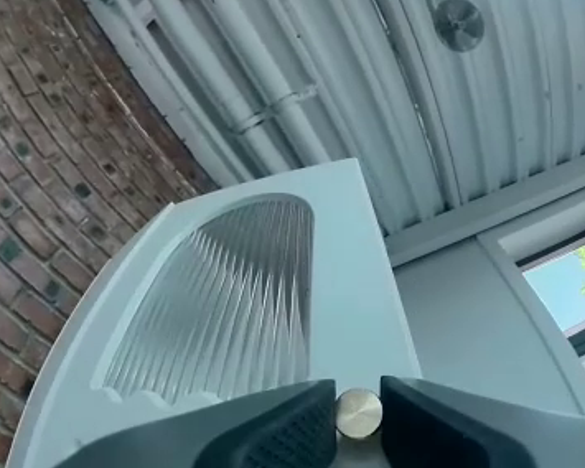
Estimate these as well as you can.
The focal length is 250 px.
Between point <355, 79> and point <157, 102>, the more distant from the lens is point <355, 79>.
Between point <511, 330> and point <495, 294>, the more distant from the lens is point <495, 294>.
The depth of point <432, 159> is 1.376 meters.
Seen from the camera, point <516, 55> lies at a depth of 0.884 meters.
